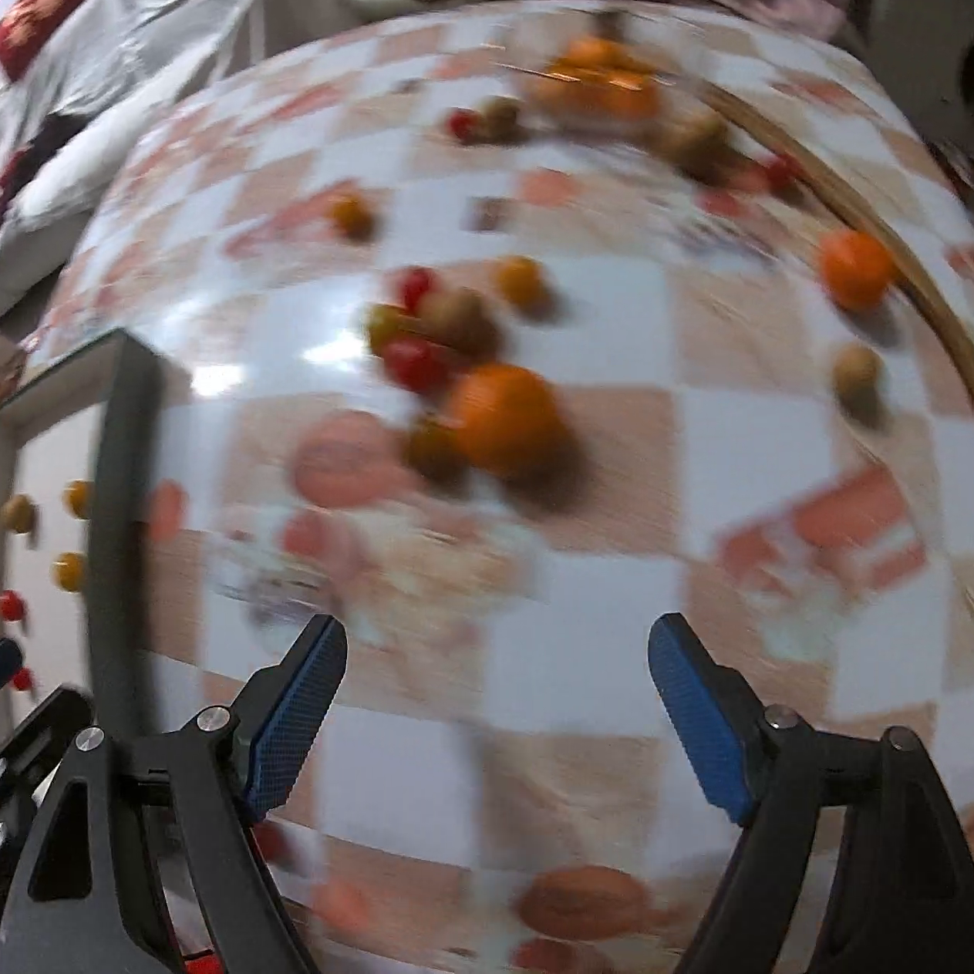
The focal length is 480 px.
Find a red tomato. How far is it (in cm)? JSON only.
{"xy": [415, 362], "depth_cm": 17.1}
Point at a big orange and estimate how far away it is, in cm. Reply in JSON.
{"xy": [856, 265], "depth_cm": 14.0}
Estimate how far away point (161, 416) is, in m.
0.211
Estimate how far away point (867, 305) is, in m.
0.148
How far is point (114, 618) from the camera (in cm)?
17.3
